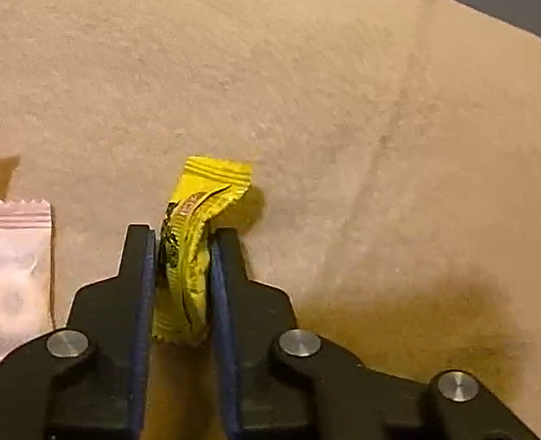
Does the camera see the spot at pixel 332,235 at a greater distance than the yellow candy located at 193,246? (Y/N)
Y
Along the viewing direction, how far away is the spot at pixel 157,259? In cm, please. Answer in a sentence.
Along the camera's viewing axis, the spot at pixel 157,259 is 11.1 cm out.
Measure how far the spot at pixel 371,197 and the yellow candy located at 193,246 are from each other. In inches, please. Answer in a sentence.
In the real scene, the spot at pixel 371,197 and the yellow candy located at 193,246 are separated by 2.1 in, point to point.
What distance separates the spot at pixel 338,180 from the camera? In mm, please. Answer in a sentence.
The spot at pixel 338,180 lies at roughly 138 mm from the camera.
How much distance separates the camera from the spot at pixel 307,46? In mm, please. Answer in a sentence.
In this image, the depth of the spot at pixel 307,46 is roughly 140 mm.
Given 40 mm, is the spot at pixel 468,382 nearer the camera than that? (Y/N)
N
